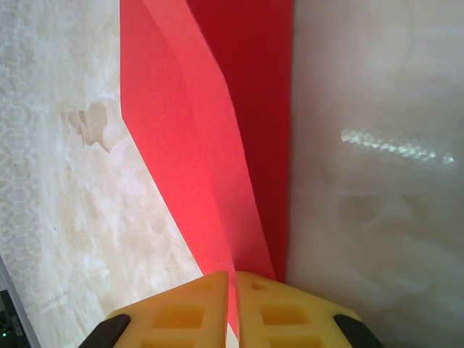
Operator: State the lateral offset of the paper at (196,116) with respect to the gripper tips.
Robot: Left by 0.012 m.
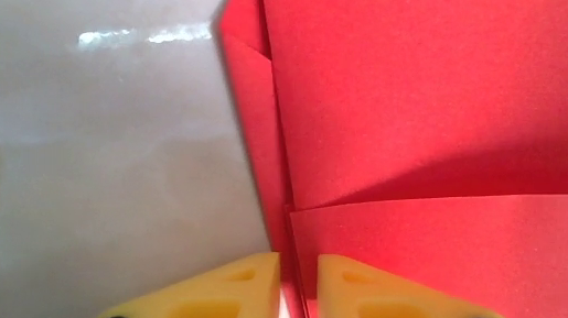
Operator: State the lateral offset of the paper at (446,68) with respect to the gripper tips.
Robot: Right by 0.031 m.
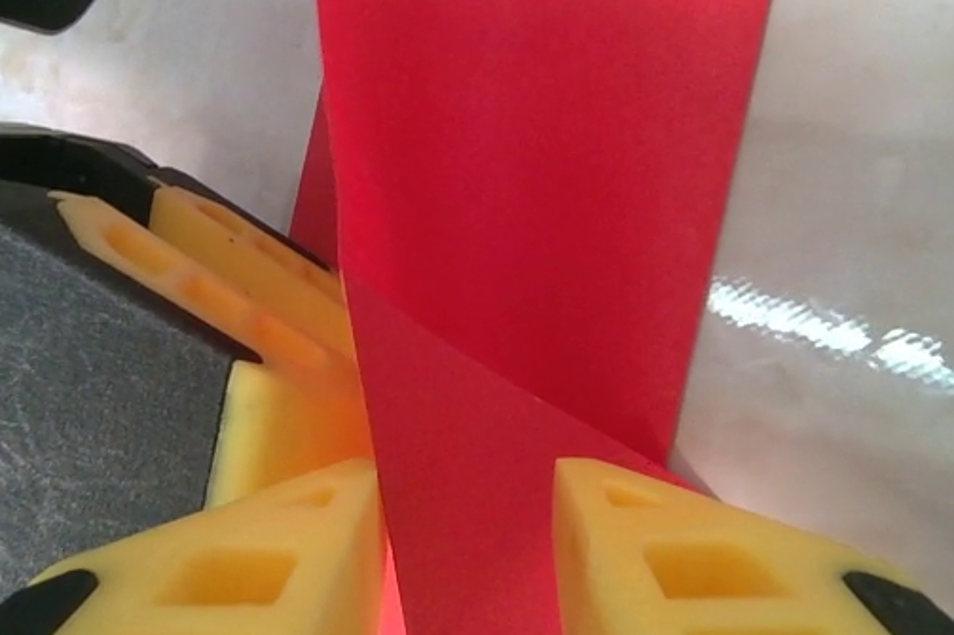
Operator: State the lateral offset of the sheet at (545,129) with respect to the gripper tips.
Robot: Right by 0.013 m.
